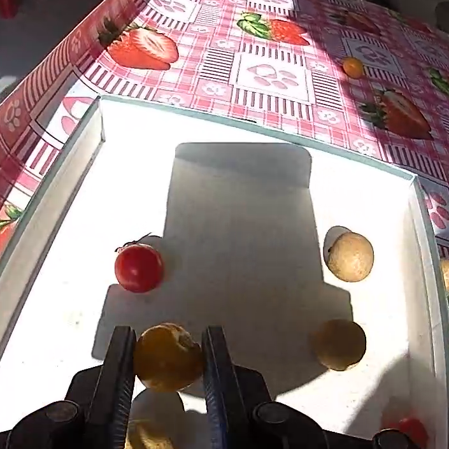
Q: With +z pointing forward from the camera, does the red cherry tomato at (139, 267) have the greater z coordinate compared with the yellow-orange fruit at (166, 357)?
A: yes
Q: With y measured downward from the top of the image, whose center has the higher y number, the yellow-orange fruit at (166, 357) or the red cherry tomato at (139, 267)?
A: the yellow-orange fruit
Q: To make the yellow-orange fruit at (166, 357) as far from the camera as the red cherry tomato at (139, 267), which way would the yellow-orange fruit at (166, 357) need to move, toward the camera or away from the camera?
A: away from the camera
